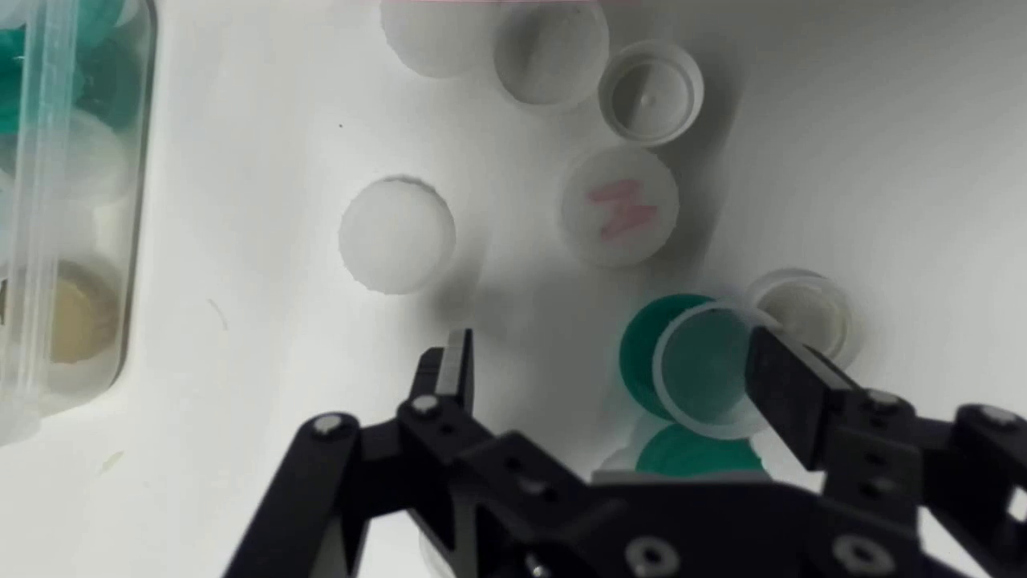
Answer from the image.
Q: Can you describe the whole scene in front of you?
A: My black gripper reaches in from the bottom of the view over a white surface. Several round plastic caps lie on it, mostly white or translucent, with some green ones near the gripper's right finger. At the left edge is a clear plastic container holding more round pieces, some of them green.
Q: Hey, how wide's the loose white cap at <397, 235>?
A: Just about 40 mm.
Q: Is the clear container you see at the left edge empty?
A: No, it has things in it.
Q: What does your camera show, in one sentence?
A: A black gripper is over a white surface scattered with round white, clear and green caps, with a clear plastic container at the left edge.
